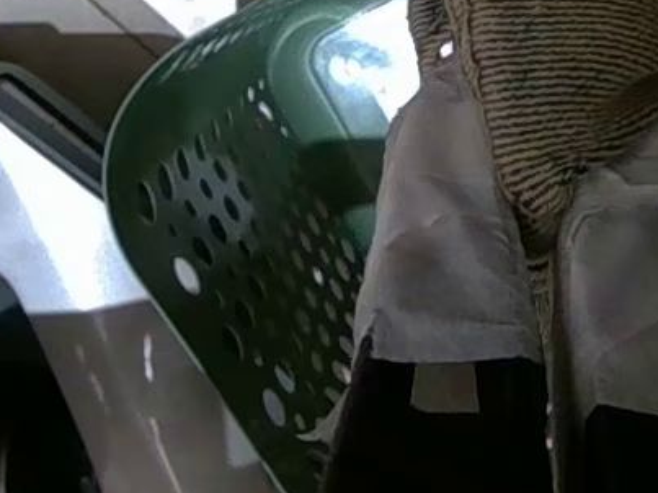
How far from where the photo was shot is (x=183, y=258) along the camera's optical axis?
511 mm

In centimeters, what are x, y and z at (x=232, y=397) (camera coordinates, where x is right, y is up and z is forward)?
(-4.3, -6.8, 50.5)

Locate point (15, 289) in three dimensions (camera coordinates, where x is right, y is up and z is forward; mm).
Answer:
(-154, -20, 547)

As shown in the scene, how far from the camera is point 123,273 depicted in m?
0.537

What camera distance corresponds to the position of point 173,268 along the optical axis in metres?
0.503

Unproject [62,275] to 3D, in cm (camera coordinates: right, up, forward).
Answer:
(-12.9, -1.2, 53.9)

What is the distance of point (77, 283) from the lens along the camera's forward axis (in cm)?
54.1

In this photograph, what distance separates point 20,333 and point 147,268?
0.414ft

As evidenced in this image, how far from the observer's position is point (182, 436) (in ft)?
1.947

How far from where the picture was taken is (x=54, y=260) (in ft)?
1.757

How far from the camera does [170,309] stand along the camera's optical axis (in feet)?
1.595

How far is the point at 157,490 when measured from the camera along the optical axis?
0.611 meters

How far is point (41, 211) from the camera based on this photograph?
1.721 ft
